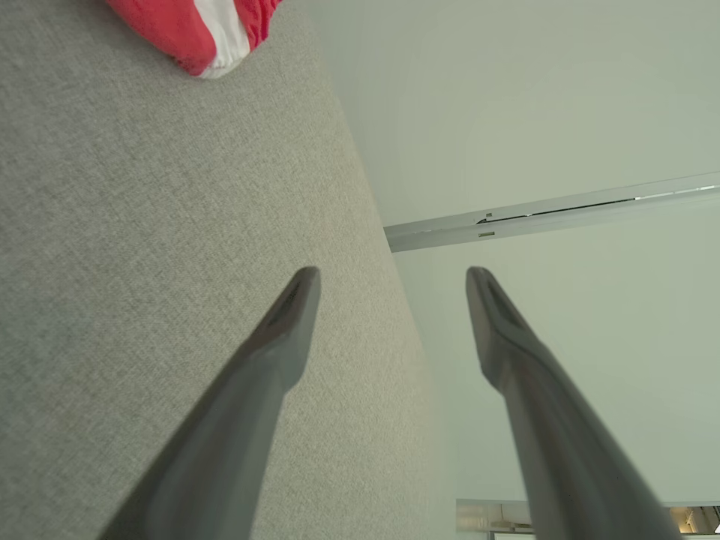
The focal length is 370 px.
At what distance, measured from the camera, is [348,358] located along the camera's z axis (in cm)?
30.1

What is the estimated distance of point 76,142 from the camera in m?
0.13

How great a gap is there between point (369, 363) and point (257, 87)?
239mm

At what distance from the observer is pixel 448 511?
590 mm

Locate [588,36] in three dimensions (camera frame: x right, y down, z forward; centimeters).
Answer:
(36.6, -37.5, 54.4)

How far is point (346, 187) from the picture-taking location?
335 millimetres

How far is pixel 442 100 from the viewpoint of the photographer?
2.153 feet

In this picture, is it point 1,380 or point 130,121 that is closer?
point 1,380

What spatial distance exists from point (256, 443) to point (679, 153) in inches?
32.82

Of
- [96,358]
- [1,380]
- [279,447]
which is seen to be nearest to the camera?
[1,380]

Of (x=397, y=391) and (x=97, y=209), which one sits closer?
(x=97, y=209)

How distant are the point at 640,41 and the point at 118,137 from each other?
73.3cm

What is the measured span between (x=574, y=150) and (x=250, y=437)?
76.1 cm

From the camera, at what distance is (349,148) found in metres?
0.35

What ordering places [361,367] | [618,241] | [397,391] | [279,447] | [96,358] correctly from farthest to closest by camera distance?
[618,241] → [397,391] → [361,367] → [279,447] → [96,358]

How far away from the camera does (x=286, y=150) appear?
246 mm

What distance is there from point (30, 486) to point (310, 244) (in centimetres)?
18.4

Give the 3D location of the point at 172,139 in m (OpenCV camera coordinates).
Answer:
(-0.083, -0.058, 0.163)

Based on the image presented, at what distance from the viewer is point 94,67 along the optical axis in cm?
13.5

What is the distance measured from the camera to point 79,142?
0.13 m

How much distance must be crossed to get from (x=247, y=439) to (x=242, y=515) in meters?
0.01

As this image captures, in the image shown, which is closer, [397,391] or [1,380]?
[1,380]

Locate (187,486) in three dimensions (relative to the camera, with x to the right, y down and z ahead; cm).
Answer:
(-2.5, 3.2, 5.5)
